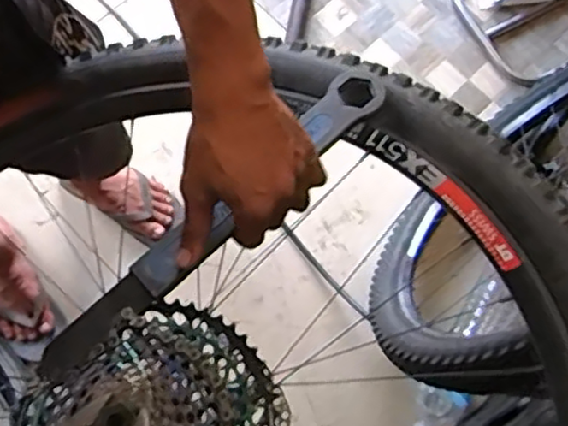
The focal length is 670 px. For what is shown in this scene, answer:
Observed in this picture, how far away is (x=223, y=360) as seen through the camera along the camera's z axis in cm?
49.2

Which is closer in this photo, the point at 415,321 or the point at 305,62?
the point at 305,62

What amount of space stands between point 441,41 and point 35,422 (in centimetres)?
119.1

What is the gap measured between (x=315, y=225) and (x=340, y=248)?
6.8cm

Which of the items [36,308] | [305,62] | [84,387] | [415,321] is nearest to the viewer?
[84,387]

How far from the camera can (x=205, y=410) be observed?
467mm

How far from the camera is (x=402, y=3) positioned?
1.497m

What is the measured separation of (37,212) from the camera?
124.7 centimetres

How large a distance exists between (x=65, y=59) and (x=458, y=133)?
1.238ft

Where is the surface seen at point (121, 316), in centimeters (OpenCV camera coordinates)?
(-12.3, 7.9, 50.5)

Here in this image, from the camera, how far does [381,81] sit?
0.576 m

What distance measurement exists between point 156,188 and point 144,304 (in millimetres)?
811

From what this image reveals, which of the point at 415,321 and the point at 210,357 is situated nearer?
the point at 210,357

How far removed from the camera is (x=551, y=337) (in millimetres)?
501

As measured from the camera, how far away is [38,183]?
126.9 centimetres

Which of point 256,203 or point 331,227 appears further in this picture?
point 331,227

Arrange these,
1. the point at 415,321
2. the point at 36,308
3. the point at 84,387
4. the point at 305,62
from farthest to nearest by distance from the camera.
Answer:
the point at 36,308 → the point at 415,321 → the point at 305,62 → the point at 84,387

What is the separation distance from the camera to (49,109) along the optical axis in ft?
2.053

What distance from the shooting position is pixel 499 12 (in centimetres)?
147.4

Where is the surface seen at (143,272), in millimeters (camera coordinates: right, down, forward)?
(-109, 46, 515)

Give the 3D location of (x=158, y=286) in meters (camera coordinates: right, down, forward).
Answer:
(-0.096, 0.056, 0.510)

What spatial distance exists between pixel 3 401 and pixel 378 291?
676 millimetres

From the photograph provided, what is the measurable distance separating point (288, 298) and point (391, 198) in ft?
0.920
